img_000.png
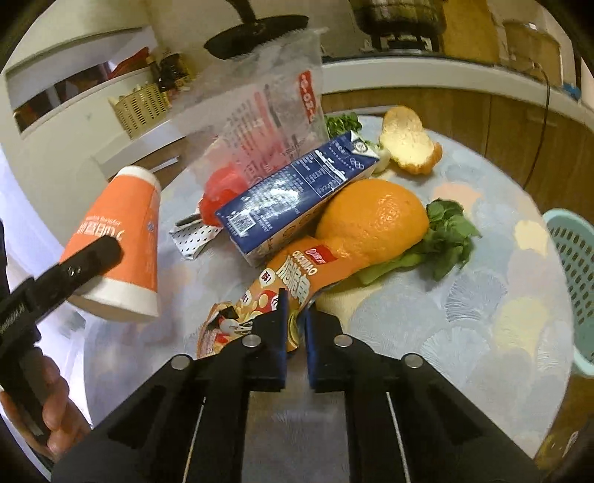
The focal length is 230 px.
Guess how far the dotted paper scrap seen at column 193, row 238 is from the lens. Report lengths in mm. 239
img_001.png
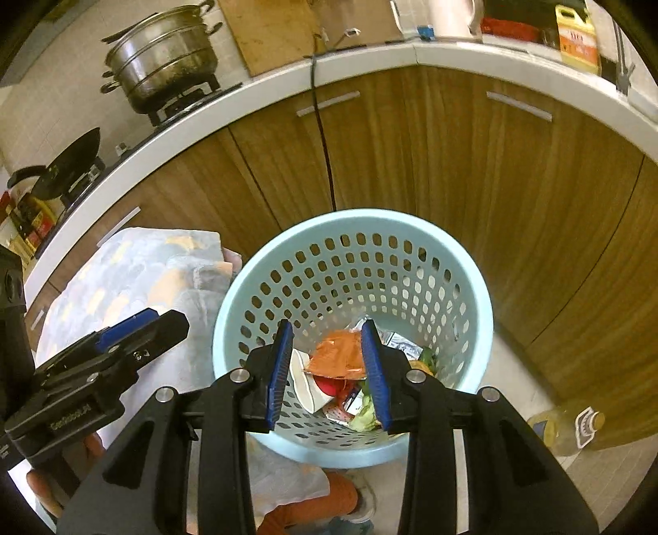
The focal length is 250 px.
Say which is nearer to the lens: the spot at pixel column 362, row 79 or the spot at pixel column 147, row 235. spot at pixel column 147, row 235
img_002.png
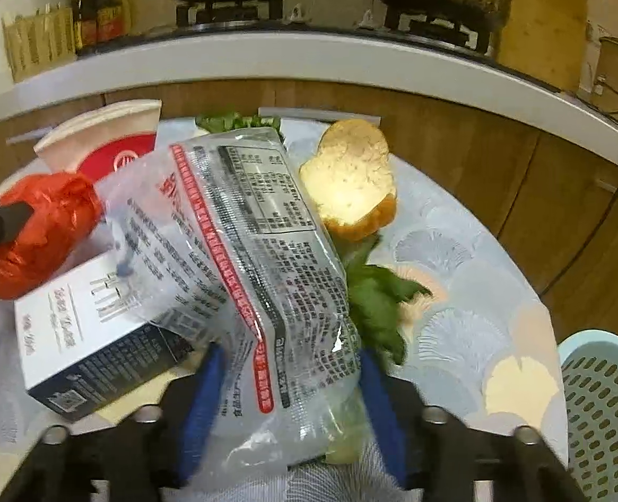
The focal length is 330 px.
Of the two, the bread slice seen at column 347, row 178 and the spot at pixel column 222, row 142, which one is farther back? bread slice seen at column 347, row 178
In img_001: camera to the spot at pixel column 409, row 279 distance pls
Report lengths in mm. 320
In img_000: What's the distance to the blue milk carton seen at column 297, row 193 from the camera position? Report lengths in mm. 154
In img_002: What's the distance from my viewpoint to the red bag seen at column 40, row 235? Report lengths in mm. 117
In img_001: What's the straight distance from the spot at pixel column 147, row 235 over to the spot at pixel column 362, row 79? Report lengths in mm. 497
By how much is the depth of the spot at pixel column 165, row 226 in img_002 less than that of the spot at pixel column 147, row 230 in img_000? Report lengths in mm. 36
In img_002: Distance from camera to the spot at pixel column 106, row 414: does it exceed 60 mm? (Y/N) Y
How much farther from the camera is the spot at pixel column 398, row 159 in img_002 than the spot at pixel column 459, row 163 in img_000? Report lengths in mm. 88
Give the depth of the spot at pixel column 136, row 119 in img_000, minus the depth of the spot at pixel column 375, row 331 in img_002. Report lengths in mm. 377
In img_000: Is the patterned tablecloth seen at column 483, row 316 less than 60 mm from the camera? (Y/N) N
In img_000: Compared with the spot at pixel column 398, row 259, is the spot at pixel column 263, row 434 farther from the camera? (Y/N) N
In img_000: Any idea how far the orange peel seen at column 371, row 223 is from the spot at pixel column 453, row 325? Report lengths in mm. 88
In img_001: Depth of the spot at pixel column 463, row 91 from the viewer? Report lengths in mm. 371
